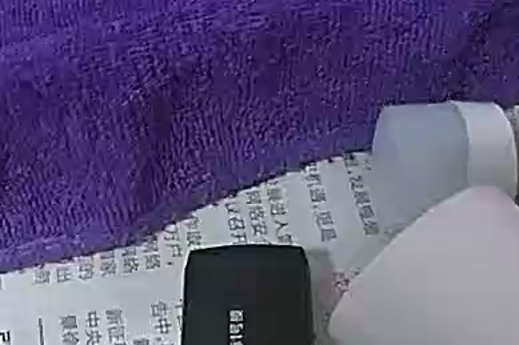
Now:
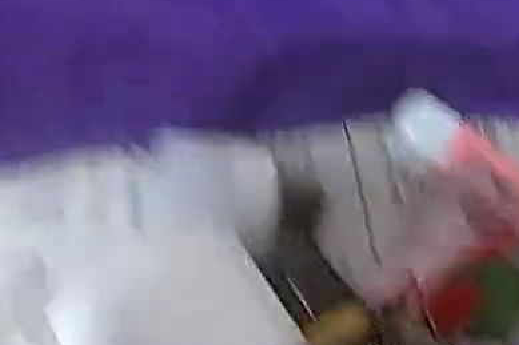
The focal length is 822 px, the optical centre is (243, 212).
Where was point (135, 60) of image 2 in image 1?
[336, 41]
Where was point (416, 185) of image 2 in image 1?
out of view
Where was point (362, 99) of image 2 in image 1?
out of view
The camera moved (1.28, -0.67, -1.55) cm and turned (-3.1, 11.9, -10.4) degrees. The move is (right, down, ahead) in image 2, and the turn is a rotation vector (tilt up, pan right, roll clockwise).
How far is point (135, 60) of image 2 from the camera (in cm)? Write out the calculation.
In image 1: (336, 41)
Lens distortion: small
Corrected for the turn = (336, 41) rotated by (3.1, -11.9, 10.4) degrees = (199, 0)
Disparity in x = 199 - 135 = 64 px
Pixels from centre = 199 - 243 = -44 px
Depth = (focal length · move right - pixels from centre · move ahead) / disparity = (822 · 1.28 - (-44) · (-1.55)) / 64 = (1052.16 - 68.2) / 64 = 983.96 / 64 = 15.4 cm
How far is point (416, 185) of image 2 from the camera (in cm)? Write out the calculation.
In image 1: out of view, so can't triangulate
Estimated depth ≈ 18.5 cm
